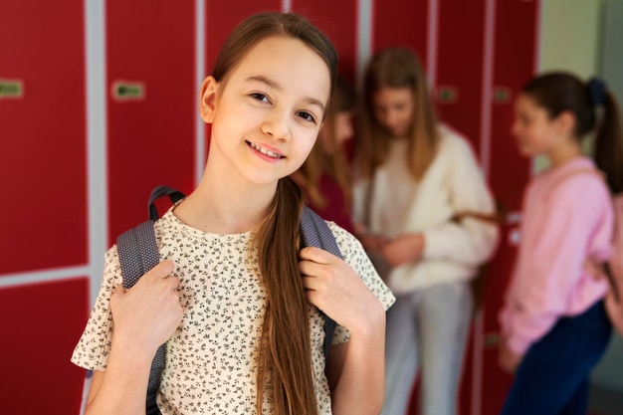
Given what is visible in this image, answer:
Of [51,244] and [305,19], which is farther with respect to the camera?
[51,244]

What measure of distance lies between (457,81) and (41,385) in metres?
2.05

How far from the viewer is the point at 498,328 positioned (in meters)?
3.49

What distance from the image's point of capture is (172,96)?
2201 mm

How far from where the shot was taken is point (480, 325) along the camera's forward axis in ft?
11.2

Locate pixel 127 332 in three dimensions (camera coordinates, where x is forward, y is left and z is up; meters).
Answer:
(1.06, 0.27, -0.18)

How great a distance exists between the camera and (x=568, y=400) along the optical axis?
2.59 m

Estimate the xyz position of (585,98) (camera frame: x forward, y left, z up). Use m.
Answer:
(2.74, -1.03, 0.41)

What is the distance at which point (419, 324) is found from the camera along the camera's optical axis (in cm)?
266

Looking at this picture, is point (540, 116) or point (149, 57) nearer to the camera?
point (149, 57)

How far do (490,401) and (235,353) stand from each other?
8.62 ft

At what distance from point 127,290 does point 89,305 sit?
1.06 meters

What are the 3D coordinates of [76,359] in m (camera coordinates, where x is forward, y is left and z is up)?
(1.14, 0.37, -0.24)

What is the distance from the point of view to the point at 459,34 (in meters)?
3.11

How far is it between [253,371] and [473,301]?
199 centimetres

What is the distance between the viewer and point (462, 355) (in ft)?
9.19

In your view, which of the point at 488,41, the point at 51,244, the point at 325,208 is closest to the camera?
the point at 51,244

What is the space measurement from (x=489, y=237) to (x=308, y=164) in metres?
0.82

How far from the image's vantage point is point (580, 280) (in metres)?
2.58

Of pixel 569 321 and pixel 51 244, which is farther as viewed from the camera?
pixel 569 321

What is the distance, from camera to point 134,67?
211 centimetres

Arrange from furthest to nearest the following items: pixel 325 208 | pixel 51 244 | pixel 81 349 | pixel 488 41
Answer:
1. pixel 488 41
2. pixel 325 208
3. pixel 51 244
4. pixel 81 349

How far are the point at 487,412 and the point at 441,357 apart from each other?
1005mm
